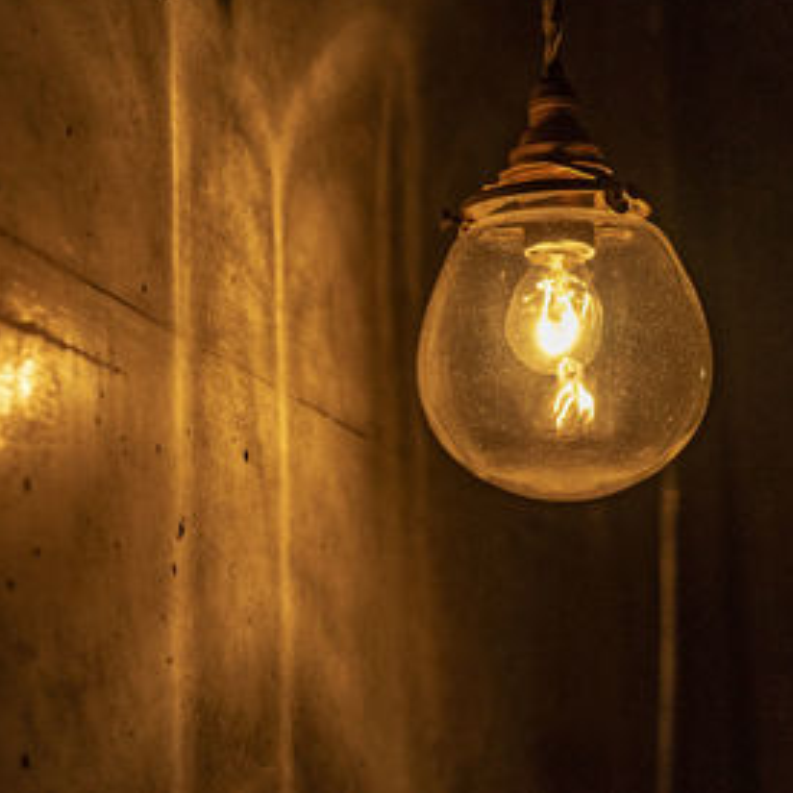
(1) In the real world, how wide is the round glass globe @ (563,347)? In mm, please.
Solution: The breadth of the round glass globe @ (563,347) is about 130 mm.
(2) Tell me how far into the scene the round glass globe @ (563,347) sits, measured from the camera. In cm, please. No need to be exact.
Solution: Relative to the camera, the round glass globe @ (563,347) sits at a depth of 77 cm.
